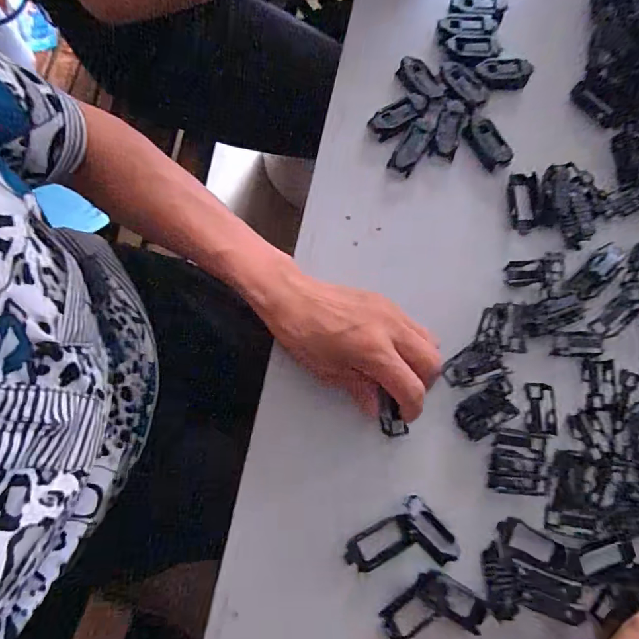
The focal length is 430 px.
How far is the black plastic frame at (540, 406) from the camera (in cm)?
33.1
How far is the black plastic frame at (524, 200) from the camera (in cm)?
35.8
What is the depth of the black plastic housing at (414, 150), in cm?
36.2
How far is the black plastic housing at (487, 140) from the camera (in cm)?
36.4
